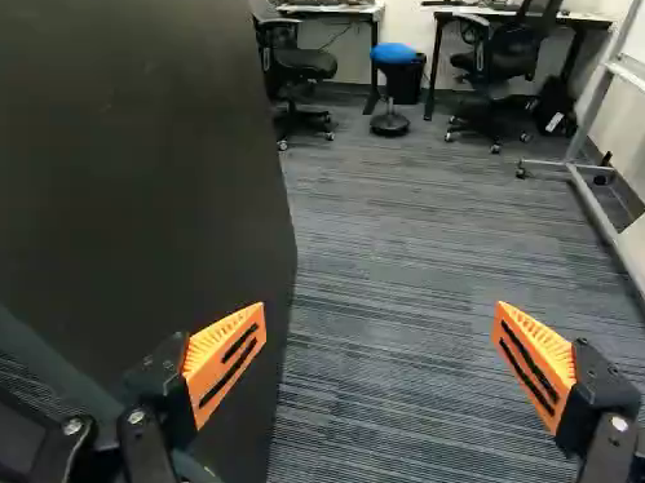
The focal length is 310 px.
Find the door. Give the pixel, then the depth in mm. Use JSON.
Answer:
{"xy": [115, 151], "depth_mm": 356}

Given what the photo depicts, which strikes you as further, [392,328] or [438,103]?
[438,103]

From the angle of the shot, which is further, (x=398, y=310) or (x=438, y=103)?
(x=438, y=103)

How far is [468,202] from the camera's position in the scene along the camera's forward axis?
1658 millimetres

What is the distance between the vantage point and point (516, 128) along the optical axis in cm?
236.5

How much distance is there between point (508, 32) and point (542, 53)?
112.2 cm

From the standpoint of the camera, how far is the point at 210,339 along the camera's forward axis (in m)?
0.152

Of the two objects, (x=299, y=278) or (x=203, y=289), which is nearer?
(x=203, y=289)

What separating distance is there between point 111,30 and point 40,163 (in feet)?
0.568

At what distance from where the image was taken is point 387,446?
85.1 centimetres

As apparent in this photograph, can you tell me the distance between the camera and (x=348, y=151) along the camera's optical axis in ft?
7.329

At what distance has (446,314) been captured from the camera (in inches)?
44.72

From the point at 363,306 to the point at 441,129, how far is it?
1.894 meters

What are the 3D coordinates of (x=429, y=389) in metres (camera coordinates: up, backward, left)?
(-0.478, -0.946, -0.345)

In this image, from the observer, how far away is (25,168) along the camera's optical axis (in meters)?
0.261

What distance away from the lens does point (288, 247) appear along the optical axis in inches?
48.23

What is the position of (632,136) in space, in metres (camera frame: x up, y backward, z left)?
(0.617, -1.503, -1.792)

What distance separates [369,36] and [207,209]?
3.050 meters
